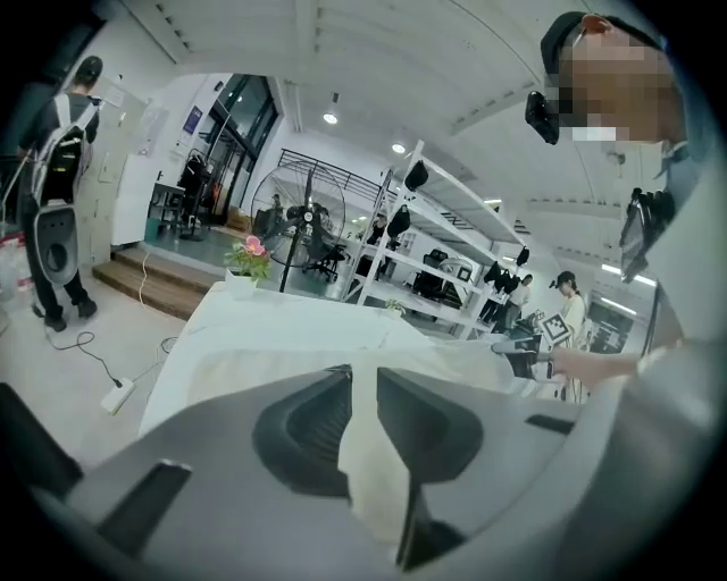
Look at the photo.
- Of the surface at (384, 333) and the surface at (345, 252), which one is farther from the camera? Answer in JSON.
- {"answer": "surface at (345, 252)"}
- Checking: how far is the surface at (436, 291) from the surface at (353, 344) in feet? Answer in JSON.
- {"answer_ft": 8.9}
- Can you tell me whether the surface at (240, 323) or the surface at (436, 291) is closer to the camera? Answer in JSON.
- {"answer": "surface at (240, 323)"}
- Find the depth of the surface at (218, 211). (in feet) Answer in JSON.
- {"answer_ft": 12.1}
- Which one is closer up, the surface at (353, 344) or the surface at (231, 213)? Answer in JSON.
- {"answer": "surface at (353, 344)"}
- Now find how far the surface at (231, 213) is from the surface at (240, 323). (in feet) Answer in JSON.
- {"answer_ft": 19.1}
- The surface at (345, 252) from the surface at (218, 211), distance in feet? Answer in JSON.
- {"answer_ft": 13.4}
